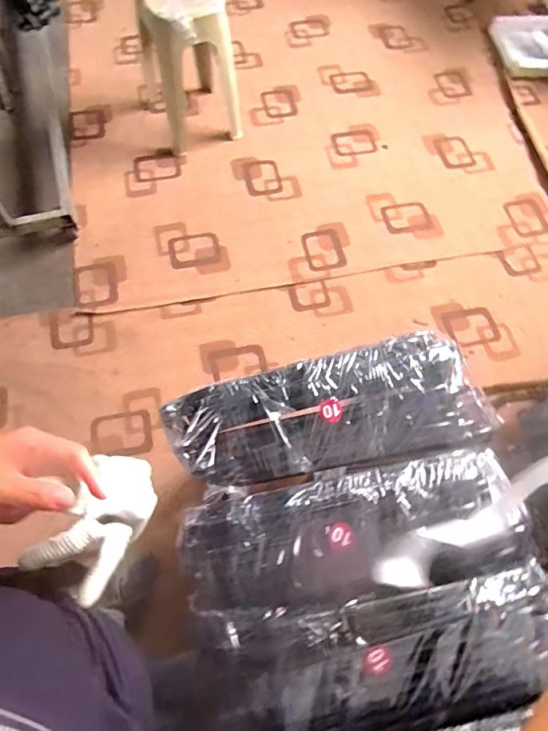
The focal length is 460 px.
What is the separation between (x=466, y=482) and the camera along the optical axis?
483 millimetres

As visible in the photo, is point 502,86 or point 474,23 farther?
point 474,23

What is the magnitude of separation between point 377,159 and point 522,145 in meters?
0.613

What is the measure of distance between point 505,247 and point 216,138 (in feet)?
4.021

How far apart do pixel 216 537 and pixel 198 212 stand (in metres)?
1.584

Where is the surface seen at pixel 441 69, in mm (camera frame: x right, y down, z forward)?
(750, -1322, 2080)

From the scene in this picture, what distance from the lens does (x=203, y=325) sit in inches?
62.82

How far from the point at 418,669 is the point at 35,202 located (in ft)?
6.323

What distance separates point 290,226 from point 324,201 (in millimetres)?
174

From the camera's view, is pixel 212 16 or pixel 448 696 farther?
pixel 212 16

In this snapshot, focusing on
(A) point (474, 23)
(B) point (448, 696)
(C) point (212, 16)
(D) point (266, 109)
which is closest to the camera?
(B) point (448, 696)

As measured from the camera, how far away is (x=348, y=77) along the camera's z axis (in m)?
2.071

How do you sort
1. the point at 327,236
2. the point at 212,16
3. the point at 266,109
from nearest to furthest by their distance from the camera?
the point at 212,16
the point at 327,236
the point at 266,109

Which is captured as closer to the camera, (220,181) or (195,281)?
(195,281)

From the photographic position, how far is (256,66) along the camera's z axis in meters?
2.134

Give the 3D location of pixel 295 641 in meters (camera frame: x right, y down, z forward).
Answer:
(0.019, 0.244, 0.411)

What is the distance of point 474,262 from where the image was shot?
171.9 centimetres

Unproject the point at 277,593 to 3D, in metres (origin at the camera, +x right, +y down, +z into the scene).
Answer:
(0.003, 0.214, 0.436)

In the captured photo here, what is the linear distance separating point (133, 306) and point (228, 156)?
0.779 m

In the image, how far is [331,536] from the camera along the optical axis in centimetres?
45.3

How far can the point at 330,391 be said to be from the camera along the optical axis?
506mm

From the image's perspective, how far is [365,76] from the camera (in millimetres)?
2074

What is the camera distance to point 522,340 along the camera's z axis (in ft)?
5.232
